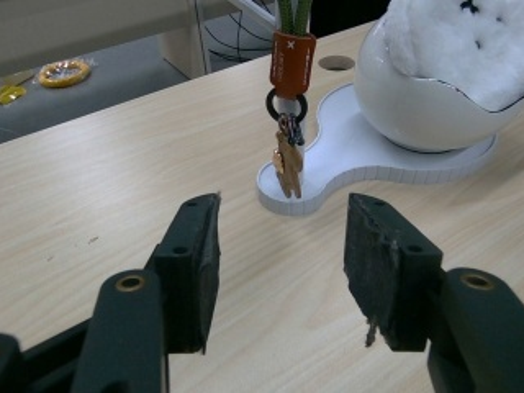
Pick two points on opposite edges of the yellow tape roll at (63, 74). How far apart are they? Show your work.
Actual size ~ 29.9 cm
Edges: (36, 79), (91, 68)
Size in the image = sqrt((91 - 36)**2 + (79 - 68)**2) = 56 px
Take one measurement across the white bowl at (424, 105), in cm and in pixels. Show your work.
Actual size ~ 11.4 cm
Edges: (356, 66), (486, 135)
Size in the image = sqrt((486 - 356)**2 + (135 - 66)**2) = 147 px
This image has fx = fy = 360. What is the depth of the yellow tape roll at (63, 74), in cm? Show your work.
Depth = focal length * actual size / size in the image = 360 * 29.9 / 56 = 192.2 cm
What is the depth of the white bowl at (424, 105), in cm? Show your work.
Depth = focal length * actual size / size in the image = 360 * 11.4 / 147 = 27.9 cm
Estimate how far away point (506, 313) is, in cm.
5.9
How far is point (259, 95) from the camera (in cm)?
42.8
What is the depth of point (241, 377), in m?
0.199
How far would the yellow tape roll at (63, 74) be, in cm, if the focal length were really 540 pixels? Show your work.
Depth = focal length * actual size / size in the image = 540 * 29.9 / 56 = 288.3 cm
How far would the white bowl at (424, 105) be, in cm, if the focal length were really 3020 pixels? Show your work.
Depth = focal length * actual size / size in the image = 3020 * 11.4 / 147 = 234.2 cm
